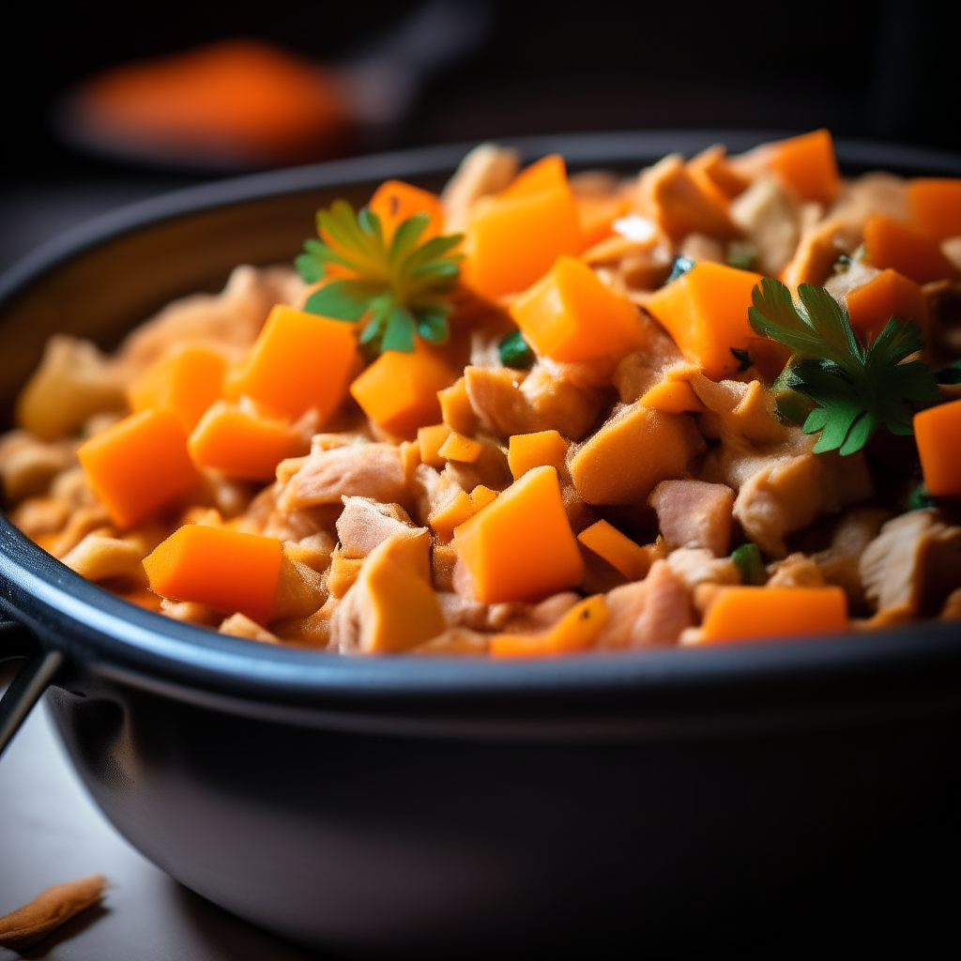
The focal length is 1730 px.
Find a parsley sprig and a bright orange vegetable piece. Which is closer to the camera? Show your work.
Parsley sprig: at (844, 366), depth ≈ 24.7 cm
Bright orange vegetable piece: at (774, 612), depth ≈ 22.2 cm
Comparison: 22.2 < 24.7
Closer: bright orange vegetable piece
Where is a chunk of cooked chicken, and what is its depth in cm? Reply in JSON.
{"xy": [347, 477], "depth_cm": 26.6}
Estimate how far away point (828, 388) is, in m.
0.246
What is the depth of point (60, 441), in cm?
33.6
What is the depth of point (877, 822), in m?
0.222
